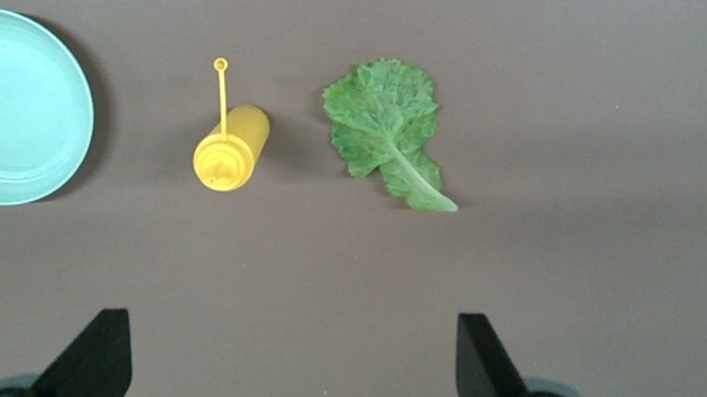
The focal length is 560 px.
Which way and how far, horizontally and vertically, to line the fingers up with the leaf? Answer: right by 6.0 centimeters, up by 3.0 centimeters
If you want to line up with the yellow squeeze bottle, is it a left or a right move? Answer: left
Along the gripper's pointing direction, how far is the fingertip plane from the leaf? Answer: 39.5 centimeters
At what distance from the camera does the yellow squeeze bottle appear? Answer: 42.4 centimeters
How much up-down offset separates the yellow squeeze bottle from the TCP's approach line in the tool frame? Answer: up by 0.7 centimeters
